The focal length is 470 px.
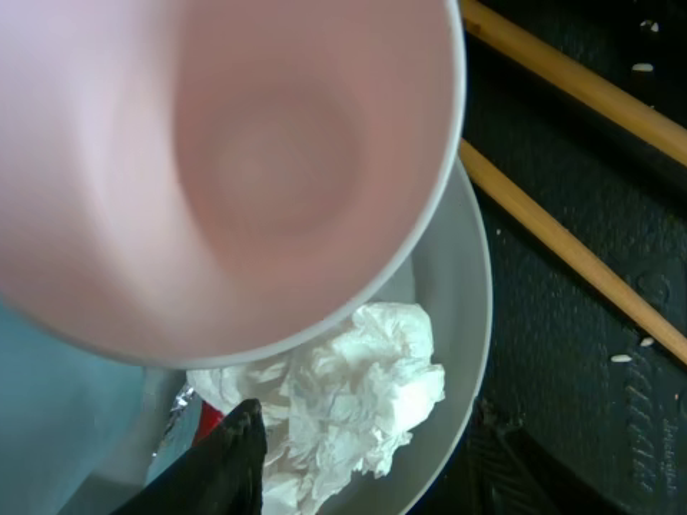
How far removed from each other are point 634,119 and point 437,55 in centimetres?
9.0

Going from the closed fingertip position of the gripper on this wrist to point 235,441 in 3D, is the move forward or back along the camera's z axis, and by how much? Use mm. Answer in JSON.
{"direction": "back", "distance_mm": 19}

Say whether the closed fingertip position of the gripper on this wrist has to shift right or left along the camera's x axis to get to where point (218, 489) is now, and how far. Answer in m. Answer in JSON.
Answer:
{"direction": "left", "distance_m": 0.023}

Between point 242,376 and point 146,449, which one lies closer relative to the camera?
point 242,376

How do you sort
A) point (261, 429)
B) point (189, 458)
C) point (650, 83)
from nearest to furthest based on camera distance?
point (189, 458)
point (261, 429)
point (650, 83)

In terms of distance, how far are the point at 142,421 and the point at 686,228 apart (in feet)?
0.63

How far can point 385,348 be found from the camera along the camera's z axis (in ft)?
0.43

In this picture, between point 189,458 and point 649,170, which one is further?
point 649,170

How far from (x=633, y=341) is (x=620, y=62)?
0.09 meters

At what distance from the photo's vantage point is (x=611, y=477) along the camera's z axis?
0.15 m

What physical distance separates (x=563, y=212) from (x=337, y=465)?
0.345 ft

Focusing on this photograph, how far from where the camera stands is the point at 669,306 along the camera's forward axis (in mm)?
144

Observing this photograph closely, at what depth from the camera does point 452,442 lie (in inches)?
5.35

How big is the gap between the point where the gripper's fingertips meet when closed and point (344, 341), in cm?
3.8

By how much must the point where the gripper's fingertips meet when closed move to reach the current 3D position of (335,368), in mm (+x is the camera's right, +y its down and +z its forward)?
(-7, -3, 37)

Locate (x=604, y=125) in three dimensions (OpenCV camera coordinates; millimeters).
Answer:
(82, -41, 140)

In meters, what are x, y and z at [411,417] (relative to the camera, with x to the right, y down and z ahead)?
(0.019, 0.045, 0.129)

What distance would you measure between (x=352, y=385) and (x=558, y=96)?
0.11 m

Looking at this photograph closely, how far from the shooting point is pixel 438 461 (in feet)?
0.45

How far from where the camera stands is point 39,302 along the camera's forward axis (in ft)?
0.23

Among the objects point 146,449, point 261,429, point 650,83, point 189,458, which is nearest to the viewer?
point 189,458

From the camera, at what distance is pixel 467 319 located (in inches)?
5.48

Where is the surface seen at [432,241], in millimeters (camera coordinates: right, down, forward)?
(28, -5, 145)

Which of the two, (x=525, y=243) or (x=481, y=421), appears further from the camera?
(x=525, y=243)

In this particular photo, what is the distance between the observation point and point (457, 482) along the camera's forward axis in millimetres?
155

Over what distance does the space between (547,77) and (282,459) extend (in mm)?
139

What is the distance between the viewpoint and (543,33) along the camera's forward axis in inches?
5.47
